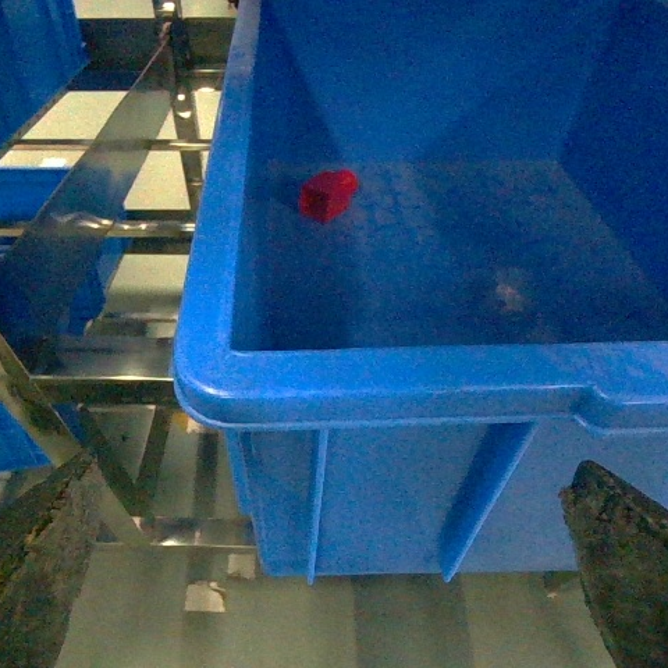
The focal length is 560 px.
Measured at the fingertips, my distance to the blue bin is six centimetres.
